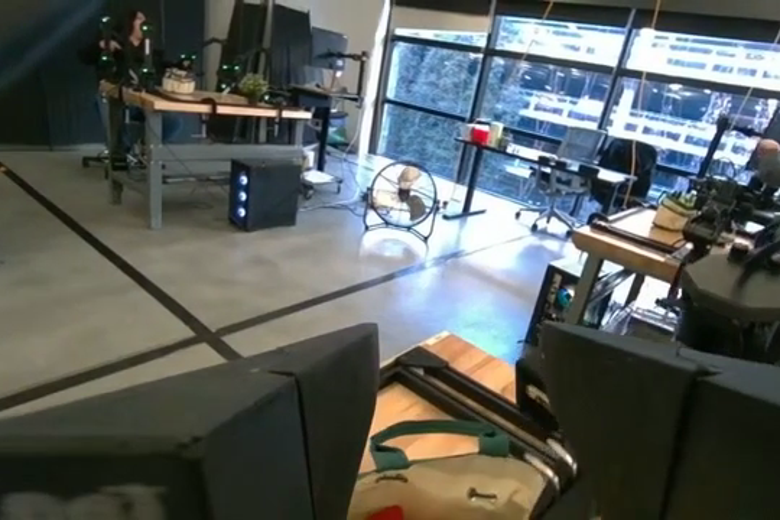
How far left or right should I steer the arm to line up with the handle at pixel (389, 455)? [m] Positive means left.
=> 0.034
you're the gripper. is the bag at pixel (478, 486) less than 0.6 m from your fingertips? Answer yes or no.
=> Yes.
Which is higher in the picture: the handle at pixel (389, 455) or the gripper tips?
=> The gripper tips.
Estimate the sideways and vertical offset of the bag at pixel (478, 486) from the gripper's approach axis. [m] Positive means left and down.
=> (-0.037, 0.237)
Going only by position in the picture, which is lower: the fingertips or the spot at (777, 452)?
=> The spot at (777, 452).
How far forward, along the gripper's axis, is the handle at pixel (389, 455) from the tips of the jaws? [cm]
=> 20.1
